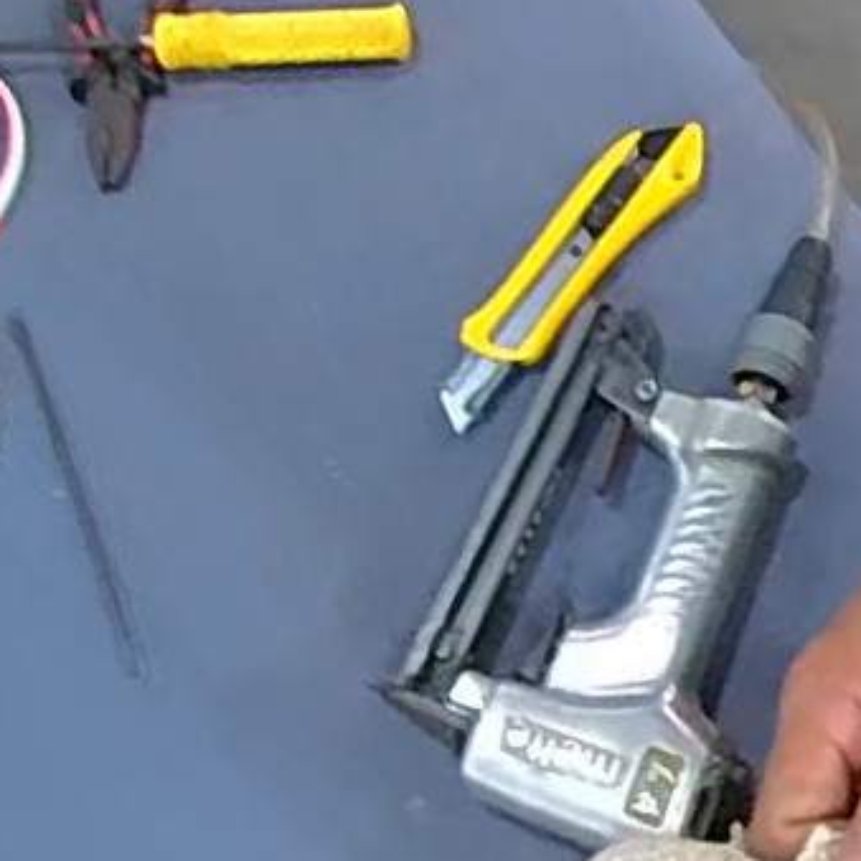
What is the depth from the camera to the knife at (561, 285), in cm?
60.3
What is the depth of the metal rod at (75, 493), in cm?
56.5
